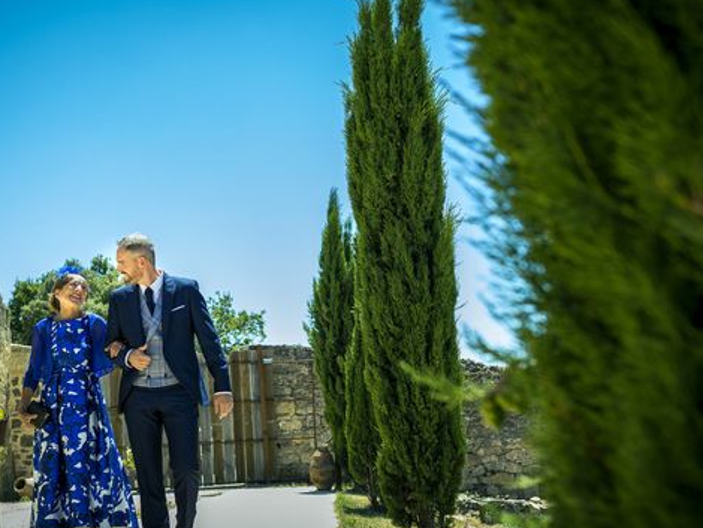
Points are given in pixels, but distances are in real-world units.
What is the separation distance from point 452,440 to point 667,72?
5085 mm

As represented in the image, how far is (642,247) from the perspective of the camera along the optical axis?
1.38 meters

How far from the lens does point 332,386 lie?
13.3 metres

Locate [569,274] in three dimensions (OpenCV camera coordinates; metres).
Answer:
(0.36, 0.02, 1.60)

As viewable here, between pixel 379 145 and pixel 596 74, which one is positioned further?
pixel 379 145

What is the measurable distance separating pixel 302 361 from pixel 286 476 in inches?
76.6

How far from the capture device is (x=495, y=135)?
5.60 feet

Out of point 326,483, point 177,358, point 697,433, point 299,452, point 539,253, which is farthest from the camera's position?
point 299,452

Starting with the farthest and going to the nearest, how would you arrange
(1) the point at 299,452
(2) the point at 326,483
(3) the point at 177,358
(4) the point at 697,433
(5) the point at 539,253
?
(1) the point at 299,452 → (2) the point at 326,483 → (3) the point at 177,358 → (5) the point at 539,253 → (4) the point at 697,433

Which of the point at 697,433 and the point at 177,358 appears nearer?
the point at 697,433

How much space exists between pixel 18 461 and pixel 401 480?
10.2m

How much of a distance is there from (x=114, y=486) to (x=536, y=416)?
493 centimetres

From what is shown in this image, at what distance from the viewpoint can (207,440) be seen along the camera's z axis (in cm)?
1600

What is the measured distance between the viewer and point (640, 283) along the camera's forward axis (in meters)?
1.33

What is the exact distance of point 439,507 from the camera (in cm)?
610

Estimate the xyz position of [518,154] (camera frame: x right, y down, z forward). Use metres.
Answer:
(0.27, -0.17, 1.53)

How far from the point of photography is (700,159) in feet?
4.08

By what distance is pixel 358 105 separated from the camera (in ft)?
21.2

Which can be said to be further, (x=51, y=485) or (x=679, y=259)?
(x=51, y=485)

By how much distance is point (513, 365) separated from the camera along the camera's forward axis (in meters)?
1.88

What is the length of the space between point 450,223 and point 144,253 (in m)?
2.00

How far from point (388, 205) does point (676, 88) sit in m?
5.06

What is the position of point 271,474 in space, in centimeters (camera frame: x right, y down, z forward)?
(-134, 351, 1585)
